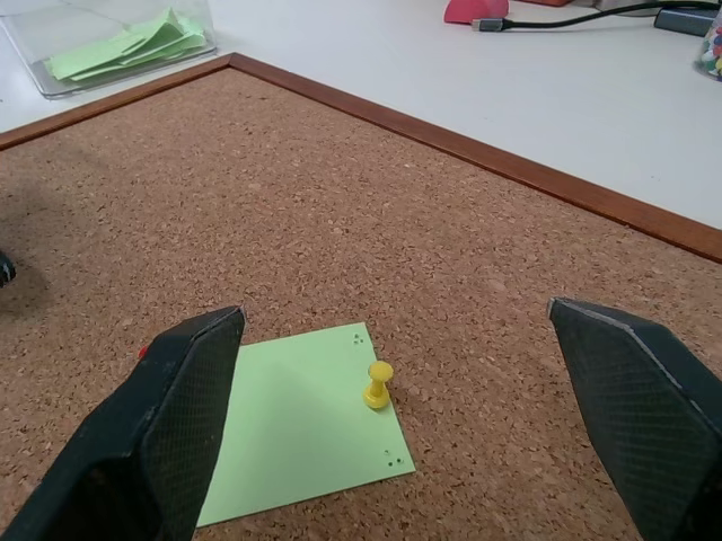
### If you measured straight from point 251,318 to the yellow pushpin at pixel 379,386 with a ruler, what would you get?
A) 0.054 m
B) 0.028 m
A

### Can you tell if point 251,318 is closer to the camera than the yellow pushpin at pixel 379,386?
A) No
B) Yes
A

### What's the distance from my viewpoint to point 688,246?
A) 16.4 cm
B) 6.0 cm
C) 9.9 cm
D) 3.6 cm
A

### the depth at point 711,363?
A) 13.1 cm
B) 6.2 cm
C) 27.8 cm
A

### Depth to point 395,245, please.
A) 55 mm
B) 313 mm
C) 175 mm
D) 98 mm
C

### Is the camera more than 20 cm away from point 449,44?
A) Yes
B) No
A

